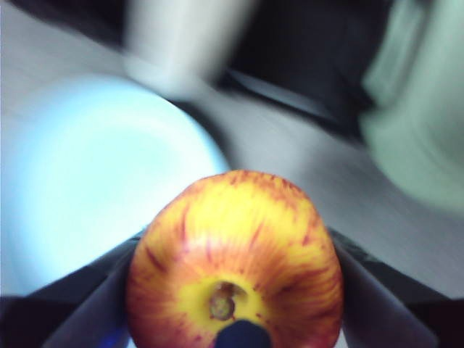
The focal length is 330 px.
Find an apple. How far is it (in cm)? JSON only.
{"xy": [241, 249], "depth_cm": 8.3}
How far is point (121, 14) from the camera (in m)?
0.280
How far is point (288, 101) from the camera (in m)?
0.256
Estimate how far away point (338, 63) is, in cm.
26.0
